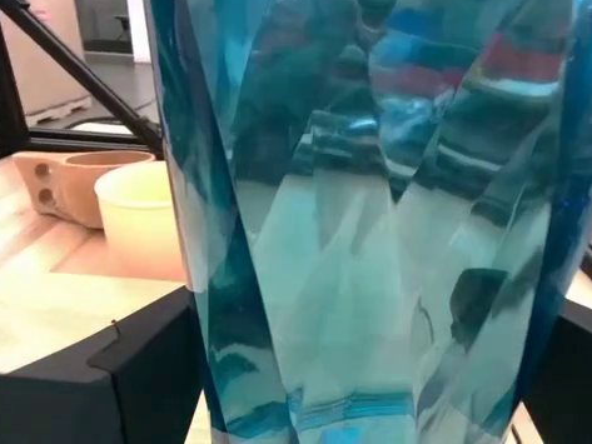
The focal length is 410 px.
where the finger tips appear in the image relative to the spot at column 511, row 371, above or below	above
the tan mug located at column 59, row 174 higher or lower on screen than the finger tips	higher
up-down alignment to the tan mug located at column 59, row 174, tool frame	4.0 centimetres down
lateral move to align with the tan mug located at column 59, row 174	26.0 centimetres to the left
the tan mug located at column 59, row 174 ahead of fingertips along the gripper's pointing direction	28.6 centimetres
